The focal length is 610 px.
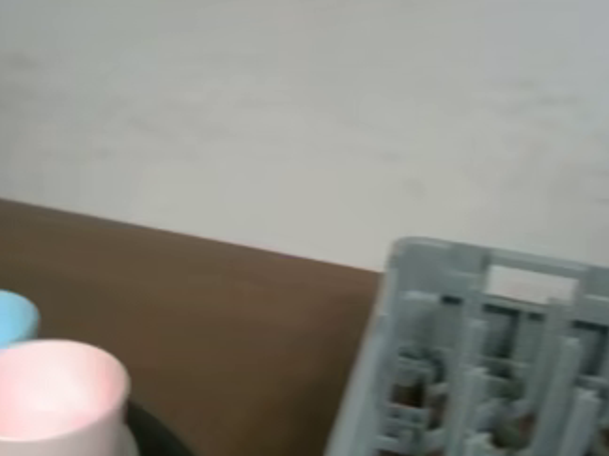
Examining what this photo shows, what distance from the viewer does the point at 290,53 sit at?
1.990ft

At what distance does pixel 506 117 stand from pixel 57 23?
47.7 centimetres

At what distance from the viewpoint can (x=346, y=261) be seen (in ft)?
2.16

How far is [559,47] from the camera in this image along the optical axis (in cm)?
54.4

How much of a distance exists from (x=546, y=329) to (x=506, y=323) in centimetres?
3.2

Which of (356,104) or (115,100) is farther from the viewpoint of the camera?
(115,100)

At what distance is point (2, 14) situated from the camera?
67.6 cm

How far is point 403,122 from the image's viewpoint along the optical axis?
1.964 ft

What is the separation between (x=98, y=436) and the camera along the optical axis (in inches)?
10.12

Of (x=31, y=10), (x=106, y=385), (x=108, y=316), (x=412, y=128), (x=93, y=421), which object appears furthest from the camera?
(x=31, y=10)

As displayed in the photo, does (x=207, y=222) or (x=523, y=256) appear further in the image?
(x=207, y=222)

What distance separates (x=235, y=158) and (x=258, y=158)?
2.6cm

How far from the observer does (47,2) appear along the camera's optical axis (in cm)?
65.8

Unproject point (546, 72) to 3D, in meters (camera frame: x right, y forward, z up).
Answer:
(0.211, 0.553, 0.136)

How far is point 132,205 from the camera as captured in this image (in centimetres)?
70.9

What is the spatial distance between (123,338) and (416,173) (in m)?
0.32

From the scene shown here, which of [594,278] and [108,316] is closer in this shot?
[594,278]

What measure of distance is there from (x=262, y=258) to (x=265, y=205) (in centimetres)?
5.7

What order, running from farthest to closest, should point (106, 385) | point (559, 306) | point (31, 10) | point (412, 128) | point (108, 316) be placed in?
point (31, 10)
point (412, 128)
point (108, 316)
point (559, 306)
point (106, 385)

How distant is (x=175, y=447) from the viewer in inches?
13.53

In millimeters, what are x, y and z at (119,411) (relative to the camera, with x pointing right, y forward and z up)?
(-83, 266, -83)

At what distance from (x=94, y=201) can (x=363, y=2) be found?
1.249 feet

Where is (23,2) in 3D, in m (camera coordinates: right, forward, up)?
(-0.308, 0.665, 0.247)
